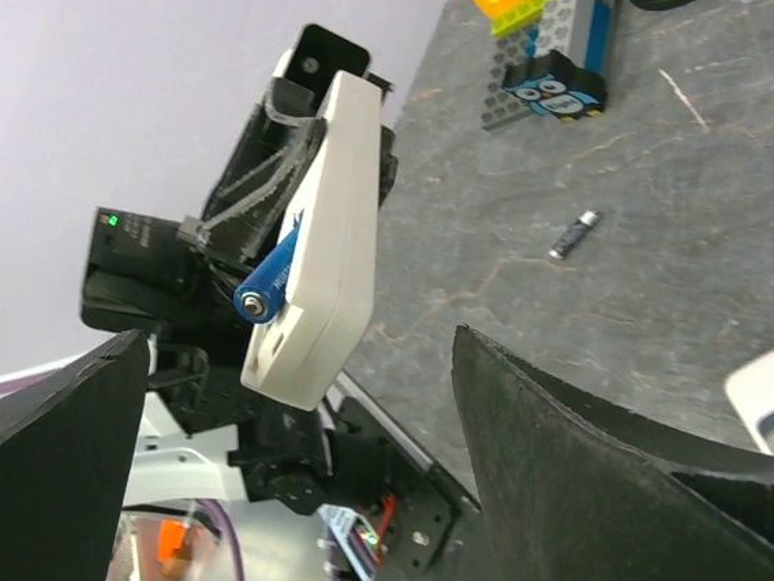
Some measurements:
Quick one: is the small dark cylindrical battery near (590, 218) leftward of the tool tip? nope
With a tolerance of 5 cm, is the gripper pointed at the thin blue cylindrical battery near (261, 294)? yep
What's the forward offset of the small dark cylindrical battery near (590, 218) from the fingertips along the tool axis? approx. 21.3 cm
